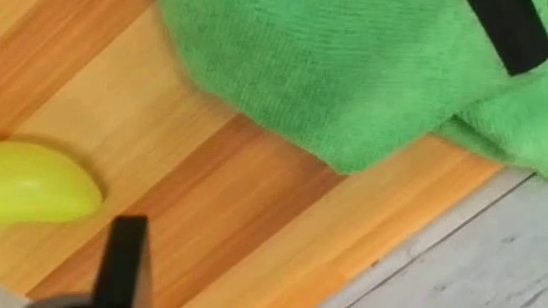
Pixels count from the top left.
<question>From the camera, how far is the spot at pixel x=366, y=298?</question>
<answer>About 37.3 centimeters</answer>
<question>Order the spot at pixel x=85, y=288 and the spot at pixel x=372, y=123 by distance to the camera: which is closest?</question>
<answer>The spot at pixel x=372, y=123</answer>
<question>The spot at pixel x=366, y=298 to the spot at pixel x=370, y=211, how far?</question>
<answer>About 4.2 centimeters</answer>
